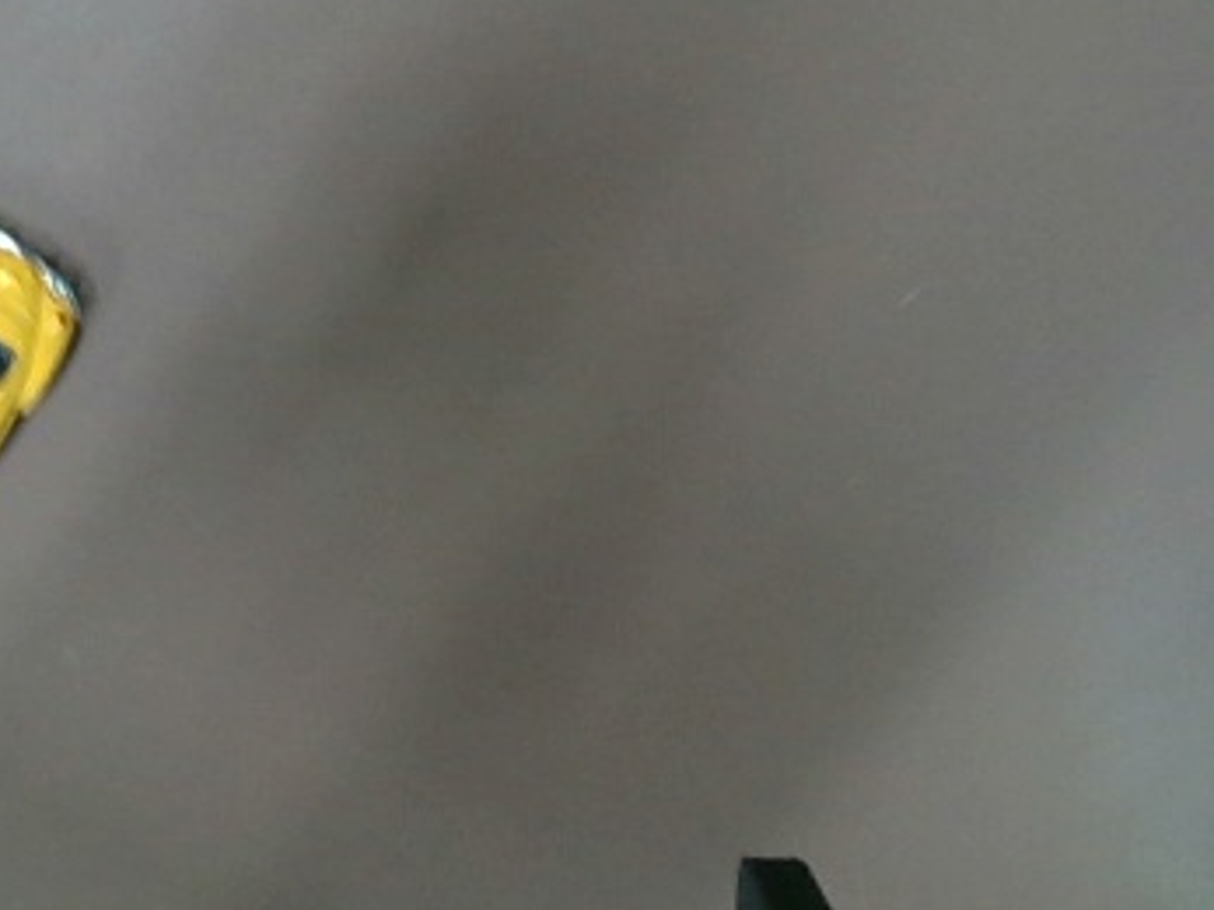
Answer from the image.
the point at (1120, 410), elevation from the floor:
0.0cm
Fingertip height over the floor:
22.4cm
